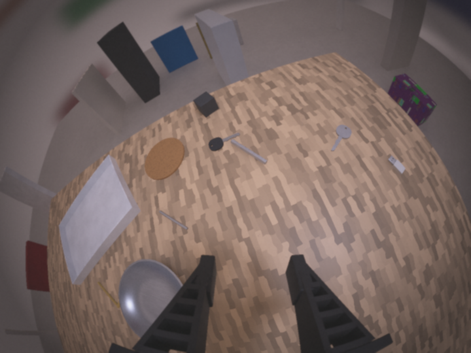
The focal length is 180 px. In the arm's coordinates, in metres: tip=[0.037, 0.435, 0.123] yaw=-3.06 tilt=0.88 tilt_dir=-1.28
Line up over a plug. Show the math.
Plug: pixel (396, 165)
Where the gripper would land, going straight down: (268, 260)
Offset right in the picture ≈ 0.213 m
Offset up in the picture ≈ 0.116 m
Picture right, in the arm's axes = (cos(yaw), sin(yaw)) = (cos(-3.06), sin(-3.06)) = (-0.997, -0.082)
Picture up, in the arm's axes = (-sin(yaw), cos(yaw)) = (0.082, -0.997)
Move = offset right × picture right + offset up × picture up = 0.213 × (-0.997, -0.082) + 0.116 × (0.082, -0.997) = (-0.203, -0.133) m
Target = tip + move = (0.037, 0.435) + (-0.203, -0.133) = (-0.166, 0.302) m
Length of the move = √((-0.203)² + (-0.133)²) = 0.243 m
Lined up to begin with (within 0.02 m)? 0.243 ≥ 0.02, so no
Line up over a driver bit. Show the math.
Driver bit: pixel (173, 220)
Where the gripper would land, going straight down: (268, 260)
Offset right in the picture ≈ -0.144 m
Offset up in the picture ≈ 0.055 m
Picture right, in the arm's axes = (cos(yaw), sin(yaw)) = (cos(-3.06), sin(-3.06)) = (-0.997, -0.082)
Picture up, in the arm's axes = (-sin(yaw), cos(yaw)) = (0.082, -0.997)
Move = offset right × picture right + offset up × picture up = -0.144 × (-0.997, -0.082) + 0.055 × (0.082, -0.997) = (0.148, -0.043) m
Target = tip + move = (0.037, 0.435) + (0.148, -0.043) = (0.185, 0.392) m
Length of the move = √(0.148² + (-0.043)²) = 0.154 m
Lined up to begin with (within 0.02 m)? 0.154 ≥ 0.02, so no
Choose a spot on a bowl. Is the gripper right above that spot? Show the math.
Bowl: pixel (146, 293)
Where the gripper would land, going straight down: (268, 260)
Offset right in the picture ≈ -0.188 m
Offset up in the picture ≈ -0.071 m
Picture right, in the arm's axes = (cos(yaw), sin(yaw)) = (cos(-3.06), sin(-3.06)) = (-0.997, -0.082)
Picture up, in the arm's axes = (-sin(yaw), cos(yaw)) = (0.082, -0.997)
Move = offset right × picture right + offset up × picture up = -0.188 × (-0.997, -0.082) + (-0.071) × (0.082, -0.997) = (0.182, 0.086) m
Target = tip + move = (0.037, 0.435) + (0.182, 0.086) = (0.219, 0.521) m
Length of the move = √(0.182² + 0.086²) = 0.201 m
Lined up (within 0.02 m)? 0.201 ≥ 0.02, so no
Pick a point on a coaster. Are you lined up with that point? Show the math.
Coaster: pixel (164, 159)
Where the gripper would land, going straight down: (268, 260)
Offset right in the picture ≈ -0.186 m
Offset up in the picture ≈ 0.171 m
Picture right, in the arm's axes = (cos(yaw), sin(yaw)) = (cos(-3.06), sin(-3.06)) = (-0.997, -0.082)
Picture up, in the arm's axes = (-sin(yaw), cos(yaw)) = (0.082, -0.997)
Move = offset right × picture right + offset up × picture up = -0.186 × (-0.997, -0.082) + 0.171 × (0.082, -0.997) = (0.199, -0.155) m
Target = tip + move = (0.037, 0.435) + (0.199, -0.155) = (0.236, 0.280) m
Length of the move = √(0.199² + (-0.155)²) = 0.252 m
Lined up (within 0.02 m)? 0.252 ≥ 0.02, so no
